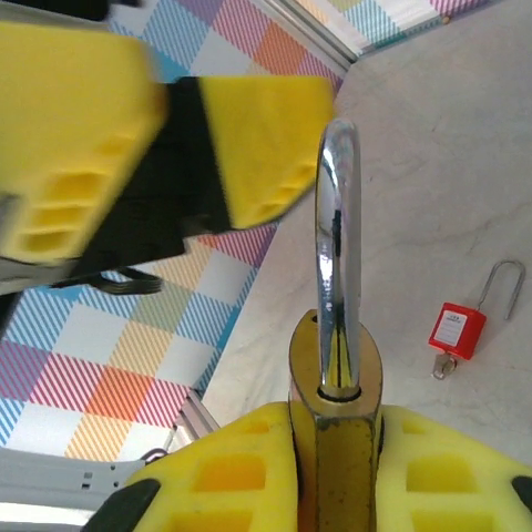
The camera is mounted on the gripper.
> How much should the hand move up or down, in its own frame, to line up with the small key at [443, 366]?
down by 0.195 meters
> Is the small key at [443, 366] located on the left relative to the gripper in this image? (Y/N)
N
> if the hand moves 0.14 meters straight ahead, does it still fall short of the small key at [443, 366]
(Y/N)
Y
